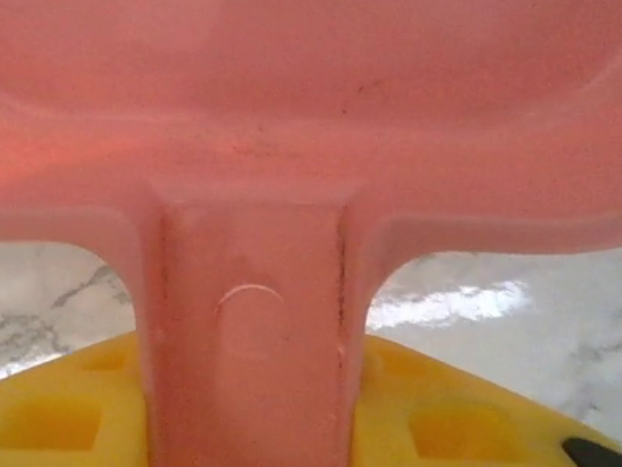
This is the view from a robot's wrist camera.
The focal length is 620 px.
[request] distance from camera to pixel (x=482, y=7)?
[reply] Pixel (x=482, y=7) sits about 8.8 cm away.
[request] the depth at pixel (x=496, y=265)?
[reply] Roughly 14.7 cm.
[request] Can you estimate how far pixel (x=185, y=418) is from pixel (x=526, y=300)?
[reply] Close to 9.9 cm.
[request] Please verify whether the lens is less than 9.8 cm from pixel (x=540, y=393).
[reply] No.
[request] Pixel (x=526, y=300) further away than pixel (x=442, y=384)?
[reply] Yes.
